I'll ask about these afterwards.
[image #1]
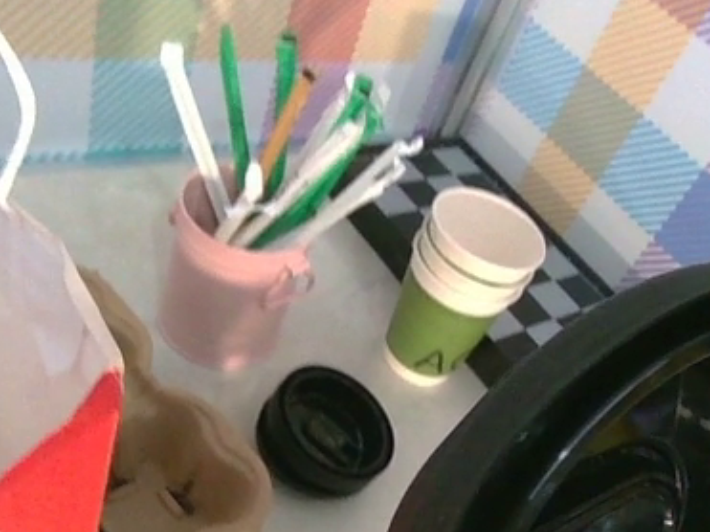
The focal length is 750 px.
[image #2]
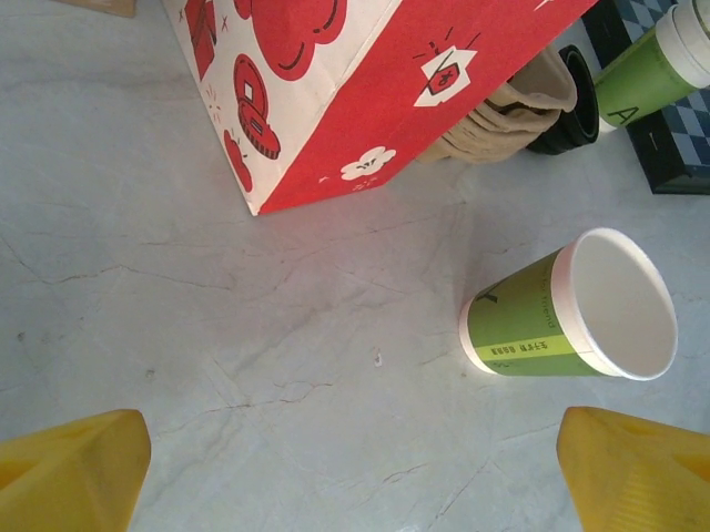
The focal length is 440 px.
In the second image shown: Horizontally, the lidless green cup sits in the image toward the right.
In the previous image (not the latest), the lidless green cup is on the right.
